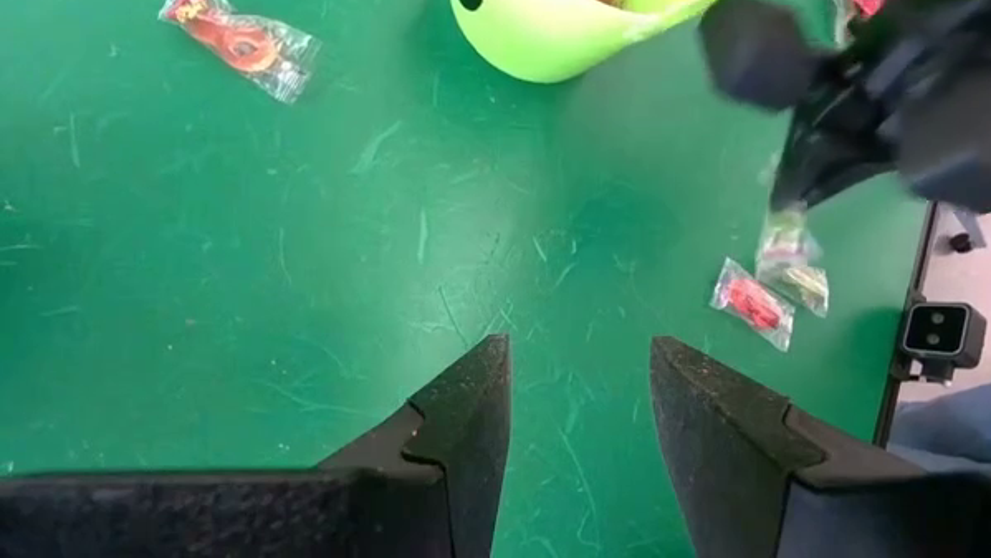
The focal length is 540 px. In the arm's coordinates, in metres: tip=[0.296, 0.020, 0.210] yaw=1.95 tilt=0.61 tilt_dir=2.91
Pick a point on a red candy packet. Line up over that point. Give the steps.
Red candy packet: pixel (270, 52)
Spot straight below the gripper: (415, 346)
Gap right in the image: about -0.083 m
Gap up in the image: about 0.156 m
Image right, in the arm's axes = (cos(yaw), sin(yaw)) = (cos(1.95), sin(1.95)) = (-0.370, 0.929)
Image up, in the arm's axes = (-sin(yaw), cos(yaw)) = (-0.929, -0.370)
Move = gap right * image right + gap up * image up = -0.083 * (-0.370, 0.929) + 0.156 * (-0.929, -0.370) = (-0.114, -0.135) m
Goal = tip + move = (0.296, 0.020) + (-0.114, -0.135) = (0.182, -0.115) m
Distance to move = sqrt((-0.114)^2 + (-0.135)^2) = 0.177 m
Already lined up (within 0.02 m)? 0.177 >= 0.02, so no
